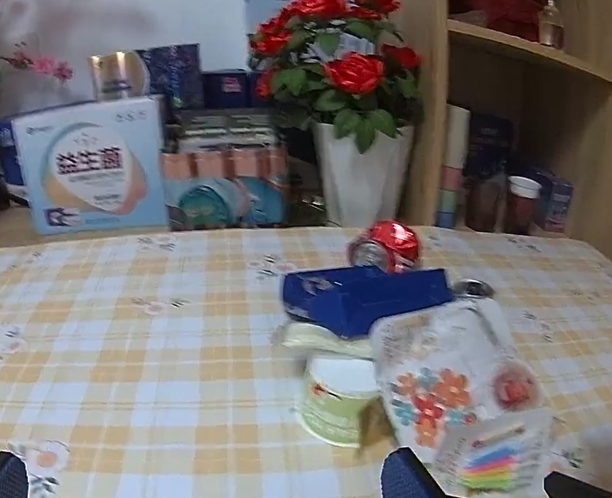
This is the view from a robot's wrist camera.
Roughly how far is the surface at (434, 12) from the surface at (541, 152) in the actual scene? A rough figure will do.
About 0.54 m.
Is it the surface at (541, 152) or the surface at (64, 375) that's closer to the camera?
That's the surface at (64, 375).
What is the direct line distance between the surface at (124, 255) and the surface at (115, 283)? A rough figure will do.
About 0.09 m, straight-line.
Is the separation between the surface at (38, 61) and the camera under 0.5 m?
nope
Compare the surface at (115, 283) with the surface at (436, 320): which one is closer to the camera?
That would be the surface at (436, 320).
